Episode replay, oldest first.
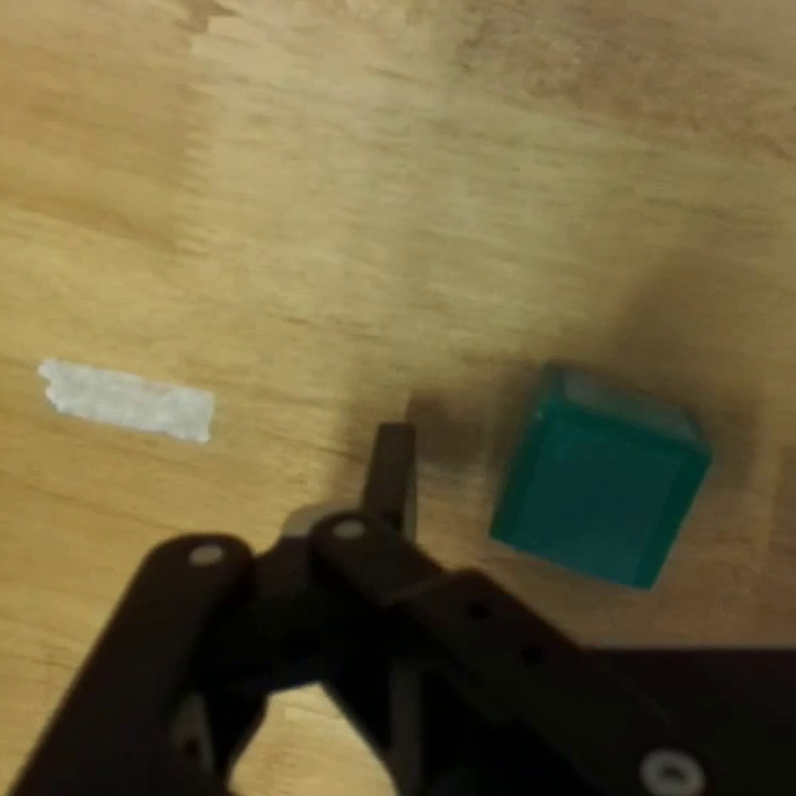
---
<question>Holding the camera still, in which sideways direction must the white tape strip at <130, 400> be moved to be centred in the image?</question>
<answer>Right.</answer>
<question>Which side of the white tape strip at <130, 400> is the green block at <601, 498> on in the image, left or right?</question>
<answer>Right.</answer>
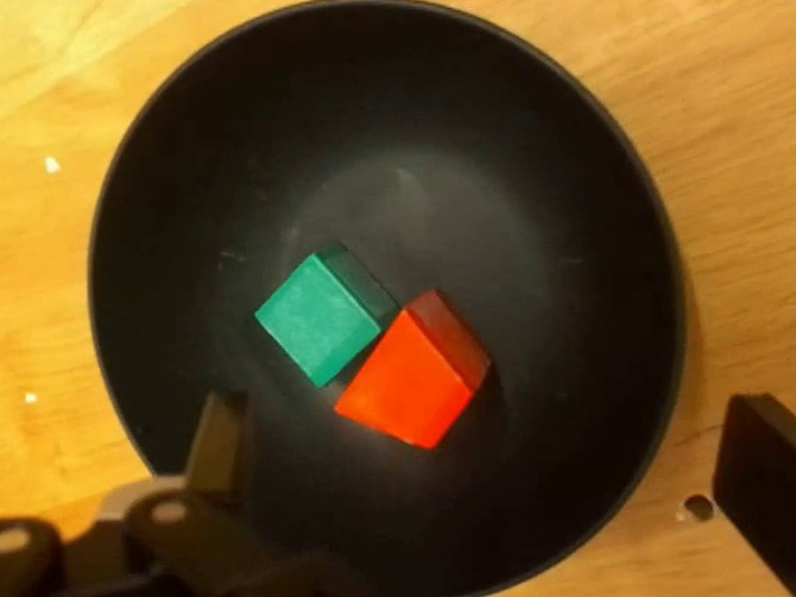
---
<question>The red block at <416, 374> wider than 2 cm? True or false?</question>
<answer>True.</answer>
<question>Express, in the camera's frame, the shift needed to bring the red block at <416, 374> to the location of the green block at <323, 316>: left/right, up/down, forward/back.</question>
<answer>Left: 2.7 cm, up: 1.8 cm and forward: 1.5 cm.</answer>
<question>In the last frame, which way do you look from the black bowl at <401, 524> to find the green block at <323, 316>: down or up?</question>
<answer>Up.</answer>
